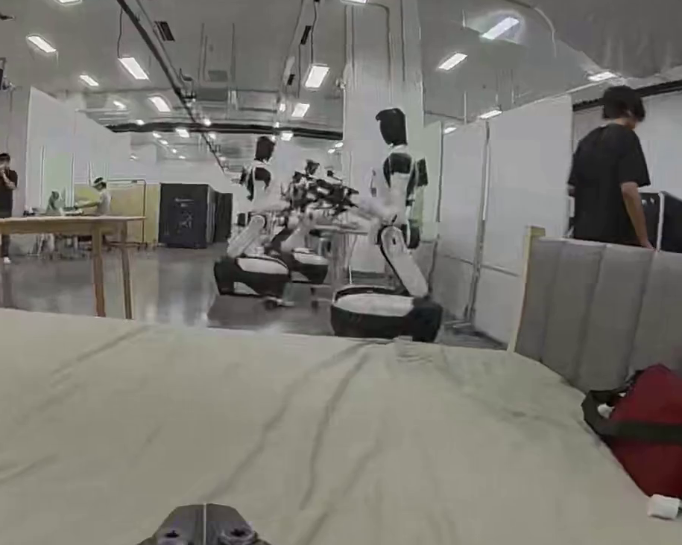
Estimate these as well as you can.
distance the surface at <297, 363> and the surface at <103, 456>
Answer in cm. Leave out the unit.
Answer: 52.9
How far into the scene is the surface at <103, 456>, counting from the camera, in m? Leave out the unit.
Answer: 0.425
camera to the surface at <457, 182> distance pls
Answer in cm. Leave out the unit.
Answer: 401.0
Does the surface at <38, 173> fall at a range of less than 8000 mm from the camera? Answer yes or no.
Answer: Yes.
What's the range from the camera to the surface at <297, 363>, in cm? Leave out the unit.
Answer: 91.7
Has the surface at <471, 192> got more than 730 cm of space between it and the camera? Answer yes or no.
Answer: No.
